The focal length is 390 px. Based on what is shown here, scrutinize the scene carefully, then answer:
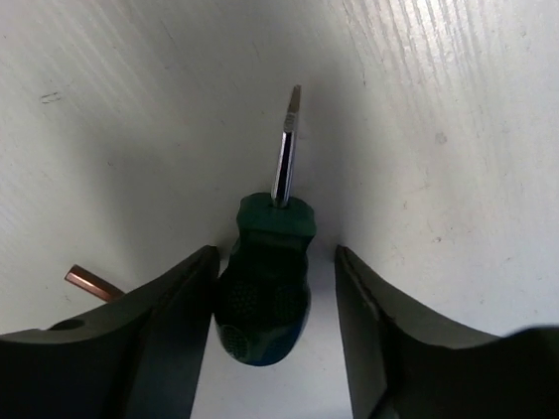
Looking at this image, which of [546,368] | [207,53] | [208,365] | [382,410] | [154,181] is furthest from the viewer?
[208,365]

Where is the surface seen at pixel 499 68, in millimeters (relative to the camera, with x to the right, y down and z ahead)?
(61, -39, 106)

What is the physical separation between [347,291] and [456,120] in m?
0.06

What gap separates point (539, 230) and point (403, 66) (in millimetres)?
81

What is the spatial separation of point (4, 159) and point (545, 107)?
171 mm

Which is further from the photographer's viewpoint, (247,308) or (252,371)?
(252,371)

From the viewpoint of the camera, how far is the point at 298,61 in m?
0.11

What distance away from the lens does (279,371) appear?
0.19 meters

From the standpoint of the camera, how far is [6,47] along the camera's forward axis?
4.35 inches

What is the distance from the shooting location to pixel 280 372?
7.52 inches

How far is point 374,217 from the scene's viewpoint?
0.14 meters

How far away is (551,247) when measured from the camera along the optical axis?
139 millimetres

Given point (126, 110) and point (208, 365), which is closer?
point (126, 110)

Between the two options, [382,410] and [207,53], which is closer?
[382,410]

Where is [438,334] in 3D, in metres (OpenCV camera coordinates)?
(0.028, 0.022, 0.068)

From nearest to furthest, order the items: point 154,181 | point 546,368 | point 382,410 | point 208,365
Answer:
point 546,368 → point 382,410 → point 154,181 → point 208,365

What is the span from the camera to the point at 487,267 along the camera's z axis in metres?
0.15

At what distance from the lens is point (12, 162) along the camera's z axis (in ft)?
0.43

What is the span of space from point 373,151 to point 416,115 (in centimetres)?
1.6

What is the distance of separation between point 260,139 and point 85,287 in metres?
0.10

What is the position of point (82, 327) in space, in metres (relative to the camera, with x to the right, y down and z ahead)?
(-0.037, 0.022, 0.073)

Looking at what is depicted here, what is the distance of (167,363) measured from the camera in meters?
0.09
